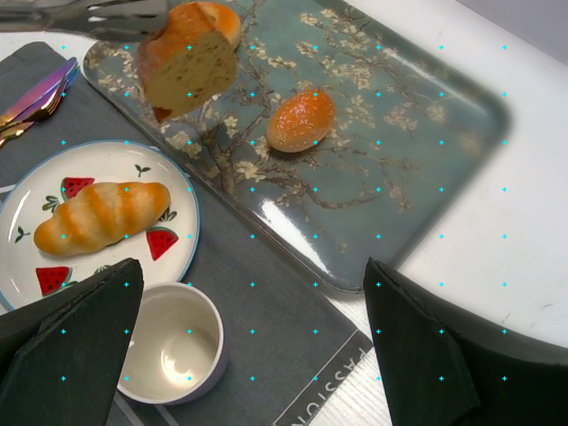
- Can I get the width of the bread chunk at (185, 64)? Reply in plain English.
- Probably around 7.6 cm.
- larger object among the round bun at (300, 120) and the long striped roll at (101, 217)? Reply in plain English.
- It's the long striped roll.
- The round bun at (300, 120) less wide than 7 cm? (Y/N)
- Y
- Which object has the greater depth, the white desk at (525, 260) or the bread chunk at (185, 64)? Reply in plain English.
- That's the white desk.
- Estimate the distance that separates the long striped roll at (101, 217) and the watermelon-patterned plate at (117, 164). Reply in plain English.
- Somewhere around 8.5 cm.
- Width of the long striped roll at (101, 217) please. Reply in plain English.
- Maybe 6.2 cm.
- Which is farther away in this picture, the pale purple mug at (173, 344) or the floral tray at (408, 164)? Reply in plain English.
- The floral tray is deeper.
